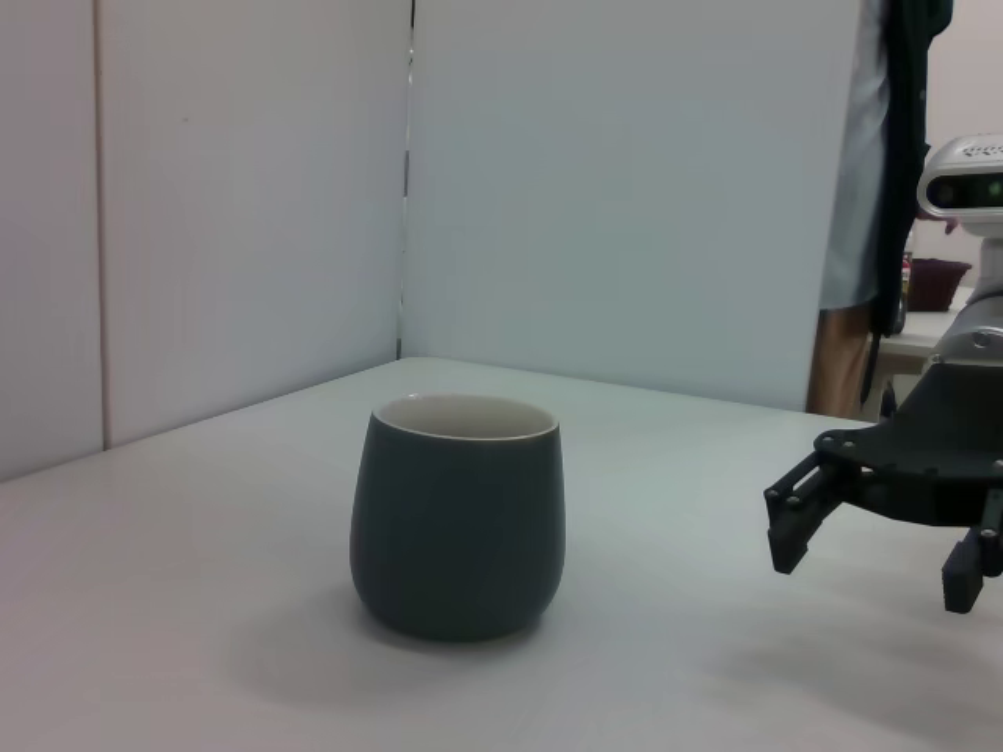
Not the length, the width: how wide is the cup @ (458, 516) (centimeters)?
8.9 centimeters
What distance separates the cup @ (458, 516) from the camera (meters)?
0.376 meters
